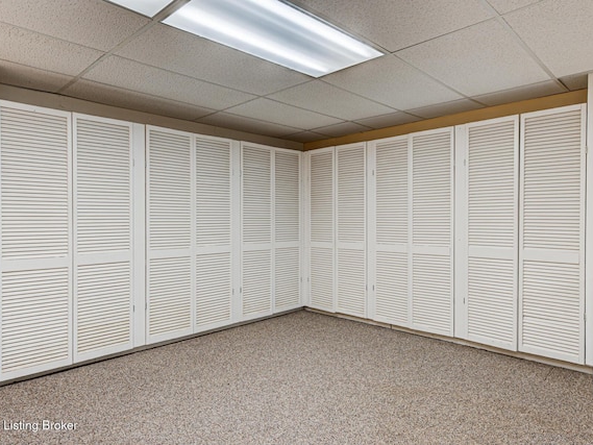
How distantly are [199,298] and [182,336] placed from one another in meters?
0.43

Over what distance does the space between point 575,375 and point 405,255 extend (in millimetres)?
1816

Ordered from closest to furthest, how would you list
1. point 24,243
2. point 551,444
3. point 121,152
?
point 551,444
point 24,243
point 121,152

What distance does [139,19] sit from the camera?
212 centimetres

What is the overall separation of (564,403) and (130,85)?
4125 millimetres

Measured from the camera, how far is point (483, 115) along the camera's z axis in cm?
395

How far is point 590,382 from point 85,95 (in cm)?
492

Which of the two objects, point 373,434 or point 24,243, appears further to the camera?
point 24,243

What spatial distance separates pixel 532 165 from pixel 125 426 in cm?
383

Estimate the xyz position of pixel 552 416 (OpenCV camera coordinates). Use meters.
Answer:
(1.70, 1.29, 2.52)

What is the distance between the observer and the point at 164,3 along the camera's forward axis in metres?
1.96

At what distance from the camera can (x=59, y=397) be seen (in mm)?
2787

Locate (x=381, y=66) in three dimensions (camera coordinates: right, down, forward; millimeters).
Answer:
(630, -1151, 2786)

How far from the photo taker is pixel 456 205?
12.8 feet

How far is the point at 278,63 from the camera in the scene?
2.71 metres

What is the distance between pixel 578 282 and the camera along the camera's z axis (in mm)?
3174

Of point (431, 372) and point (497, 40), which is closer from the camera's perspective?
point (497, 40)

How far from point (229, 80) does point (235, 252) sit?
86.0 inches

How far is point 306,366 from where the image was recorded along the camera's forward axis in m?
3.38

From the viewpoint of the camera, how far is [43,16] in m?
2.08

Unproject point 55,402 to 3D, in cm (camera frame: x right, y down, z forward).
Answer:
(-173, 130, 271)

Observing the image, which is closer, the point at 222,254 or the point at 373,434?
the point at 373,434

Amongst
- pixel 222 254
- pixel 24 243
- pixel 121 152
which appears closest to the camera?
pixel 24 243
